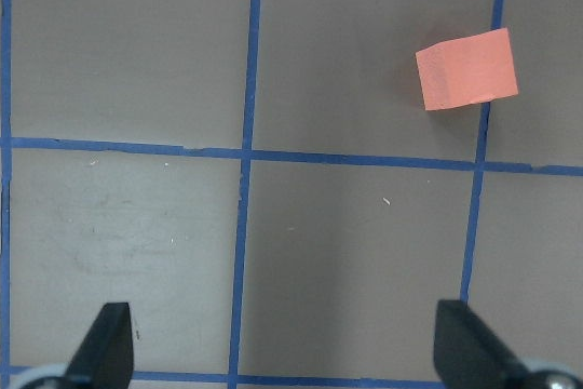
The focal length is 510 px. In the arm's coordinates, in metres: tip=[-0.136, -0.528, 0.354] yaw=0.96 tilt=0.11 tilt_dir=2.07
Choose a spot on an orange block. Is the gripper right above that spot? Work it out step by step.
Orange block: pixel (464, 70)
Spot straight below the gripper: (248, 189)
Offset right in the image ≈ 0.191 m
Offset up in the image ≈ 0.108 m
Image right, in the arm's axes = (cos(yaw), sin(yaw)) = (cos(0.96), sin(0.96)) = (0.574, 0.819)
Image up, in the arm's axes = (-sin(yaw), cos(yaw)) = (-0.819, 0.574)
Move = offset right × image right + offset up × image up = 0.191 × (0.574, 0.819) + 0.108 × (-0.819, 0.574) = (0.021, 0.218) m
Goal = tip + move = (-0.136, -0.528) + (0.021, 0.218) = (-0.115, -0.310) m
Distance to move = √(0.021² + 0.218²) = 0.219 m
Lined up (within 0.02 m)? 0.219 ≥ 0.02, so no
